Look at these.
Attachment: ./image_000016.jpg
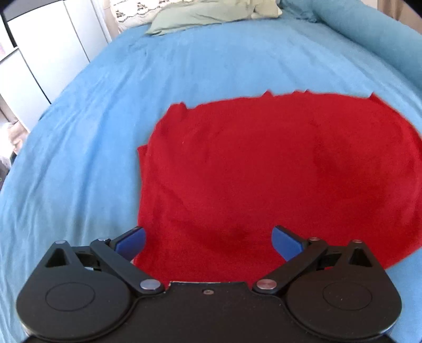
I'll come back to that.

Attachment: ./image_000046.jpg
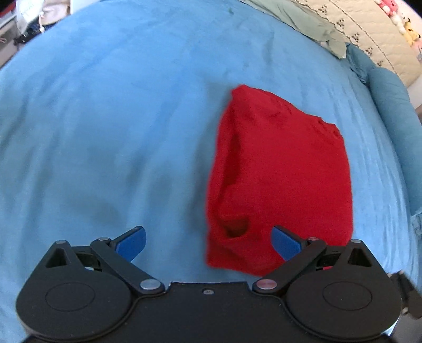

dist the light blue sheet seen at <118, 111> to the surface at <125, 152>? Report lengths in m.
0.056 m

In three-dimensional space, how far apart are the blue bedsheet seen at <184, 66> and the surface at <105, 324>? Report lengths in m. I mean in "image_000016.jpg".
0.460 m

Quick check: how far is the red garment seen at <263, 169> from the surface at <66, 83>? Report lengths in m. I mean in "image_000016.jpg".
1.010 m

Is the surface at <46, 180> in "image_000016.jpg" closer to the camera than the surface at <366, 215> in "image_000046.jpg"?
yes

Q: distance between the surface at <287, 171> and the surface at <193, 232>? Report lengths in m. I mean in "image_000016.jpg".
0.112 m

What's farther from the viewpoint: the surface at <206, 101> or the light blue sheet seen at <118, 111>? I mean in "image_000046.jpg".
the surface at <206, 101>

